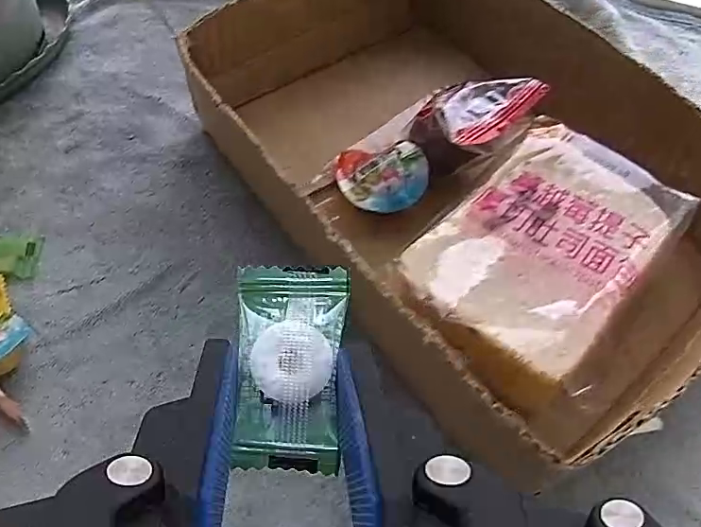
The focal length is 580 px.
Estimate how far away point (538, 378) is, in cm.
17.7
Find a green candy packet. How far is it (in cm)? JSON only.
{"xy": [288, 362], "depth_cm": 12.4}
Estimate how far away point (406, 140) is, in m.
0.270
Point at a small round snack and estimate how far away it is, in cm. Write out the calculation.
Pixel: (383, 178)
Opposite edges: (340, 189), (429, 170)
Size in the image = √((429 - 340)² + (189 - 170)²) = 91 px
Physical size ≈ 4.2 cm
Depth = focal length · physical size / size in the image = 580 · 4.2 / 91 = 26.8 cm
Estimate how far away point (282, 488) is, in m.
0.201
